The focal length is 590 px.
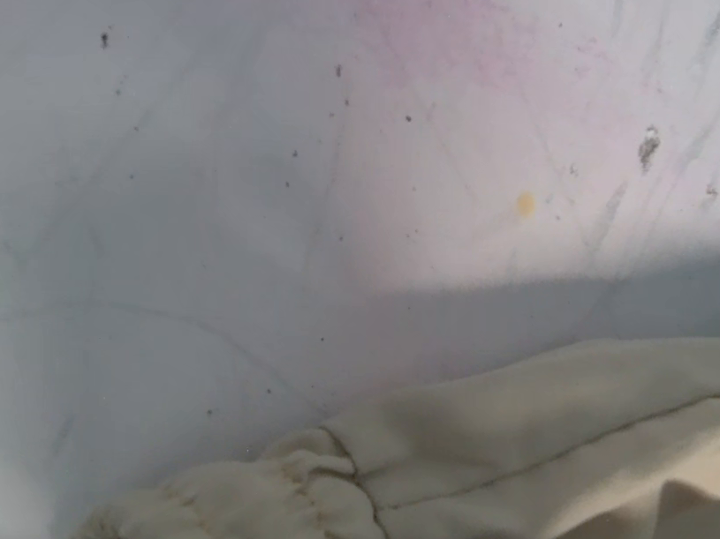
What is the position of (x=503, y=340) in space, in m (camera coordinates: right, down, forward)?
(0.032, 0.016, 0.130)

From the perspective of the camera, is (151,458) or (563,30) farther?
(563,30)

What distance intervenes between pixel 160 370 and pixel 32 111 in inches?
1.77

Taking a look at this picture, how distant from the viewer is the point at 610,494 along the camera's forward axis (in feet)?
0.368

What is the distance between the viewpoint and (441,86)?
12.6 cm

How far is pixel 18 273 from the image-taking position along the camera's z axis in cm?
10.3

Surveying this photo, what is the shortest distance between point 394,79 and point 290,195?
0.030 m

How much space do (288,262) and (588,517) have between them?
8.2 cm

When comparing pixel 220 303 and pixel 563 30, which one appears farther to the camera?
pixel 563 30

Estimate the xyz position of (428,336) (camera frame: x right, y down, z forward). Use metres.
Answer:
(0.015, 0.014, 0.125)

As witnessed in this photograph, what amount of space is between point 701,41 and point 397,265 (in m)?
0.088

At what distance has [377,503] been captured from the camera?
0.104 metres

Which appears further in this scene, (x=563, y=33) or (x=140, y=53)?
(x=563, y=33)

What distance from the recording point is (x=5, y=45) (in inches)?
4.10

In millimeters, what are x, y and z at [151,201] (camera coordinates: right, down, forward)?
(-37, -10, 110)

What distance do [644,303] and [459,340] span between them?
0.049m

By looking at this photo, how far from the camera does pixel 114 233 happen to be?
0.354ft

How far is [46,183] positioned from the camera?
10.5 cm

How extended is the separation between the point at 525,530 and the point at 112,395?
8.0 centimetres

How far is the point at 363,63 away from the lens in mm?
121

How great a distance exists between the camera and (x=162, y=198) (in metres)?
0.110
